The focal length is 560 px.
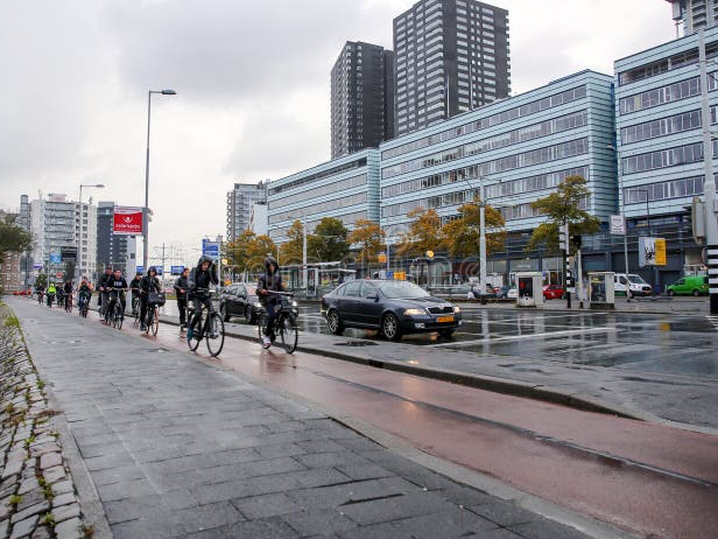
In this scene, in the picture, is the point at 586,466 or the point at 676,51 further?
the point at 676,51

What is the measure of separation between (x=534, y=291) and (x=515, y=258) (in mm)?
34035

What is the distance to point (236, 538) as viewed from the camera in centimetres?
278

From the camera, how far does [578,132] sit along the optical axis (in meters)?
58.3

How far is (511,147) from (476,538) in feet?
217

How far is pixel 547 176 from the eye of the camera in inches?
2400

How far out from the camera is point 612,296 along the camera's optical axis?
1080 inches

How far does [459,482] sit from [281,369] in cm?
568

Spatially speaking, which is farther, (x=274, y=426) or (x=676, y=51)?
(x=676, y=51)

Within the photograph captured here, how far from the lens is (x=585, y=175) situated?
57954 millimetres

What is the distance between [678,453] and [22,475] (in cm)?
483

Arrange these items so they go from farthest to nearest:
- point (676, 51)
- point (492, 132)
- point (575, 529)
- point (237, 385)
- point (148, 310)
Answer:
1. point (492, 132)
2. point (676, 51)
3. point (148, 310)
4. point (237, 385)
5. point (575, 529)

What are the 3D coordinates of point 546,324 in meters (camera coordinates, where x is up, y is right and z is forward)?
(-1.69, 5.70, 17.53)

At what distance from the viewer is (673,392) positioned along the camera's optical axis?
6729 millimetres

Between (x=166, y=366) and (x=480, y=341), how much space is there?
721 centimetres

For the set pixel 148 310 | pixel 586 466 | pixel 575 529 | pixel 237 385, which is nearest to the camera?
pixel 575 529

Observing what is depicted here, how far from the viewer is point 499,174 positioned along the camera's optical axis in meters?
66.2

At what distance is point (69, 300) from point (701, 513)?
33.1m

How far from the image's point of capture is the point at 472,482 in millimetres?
3649

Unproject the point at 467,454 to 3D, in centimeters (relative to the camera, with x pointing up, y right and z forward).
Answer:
(-144, 84, 445)

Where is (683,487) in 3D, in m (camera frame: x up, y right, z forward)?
(-1.42, 2.12, 3.82)

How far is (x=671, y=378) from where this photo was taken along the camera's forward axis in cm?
766

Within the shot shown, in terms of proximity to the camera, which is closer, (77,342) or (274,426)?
(274,426)
